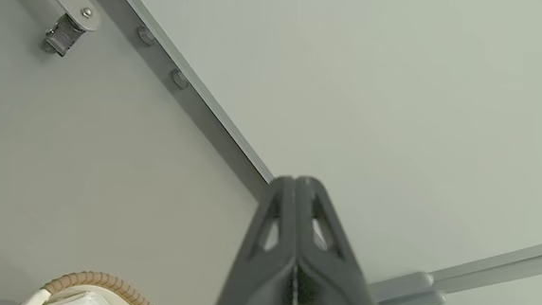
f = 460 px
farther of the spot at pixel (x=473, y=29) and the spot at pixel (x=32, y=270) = spot at pixel (x=473, y=29)
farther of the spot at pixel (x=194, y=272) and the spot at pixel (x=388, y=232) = spot at pixel (x=388, y=232)
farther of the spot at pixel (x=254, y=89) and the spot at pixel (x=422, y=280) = spot at pixel (x=422, y=280)
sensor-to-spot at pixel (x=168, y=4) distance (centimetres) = 76.1
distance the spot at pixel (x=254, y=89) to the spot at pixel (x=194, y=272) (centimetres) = 32.6
